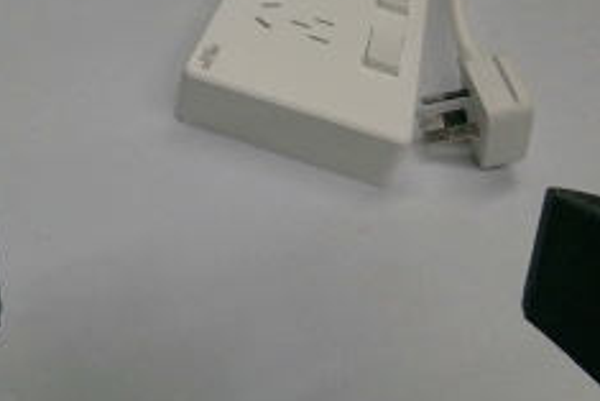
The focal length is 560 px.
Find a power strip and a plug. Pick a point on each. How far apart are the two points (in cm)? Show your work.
Power strip: at (302, 70), depth ≈ 21.0 cm
Plug: at (486, 121), depth ≈ 20.5 cm
Offset in the image plane ≈ 7.1 cm
Depth offset = 21.0 − 20.5 = 0.5 cm
Distance = √(offset in the image plane² + depth offset²) = √(7.1² + 0.5²) = 7.1 cm
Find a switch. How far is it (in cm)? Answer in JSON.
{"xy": [384, 39], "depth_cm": 22.5}
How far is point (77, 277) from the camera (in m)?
0.171
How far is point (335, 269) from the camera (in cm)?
18.7
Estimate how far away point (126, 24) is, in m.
0.249
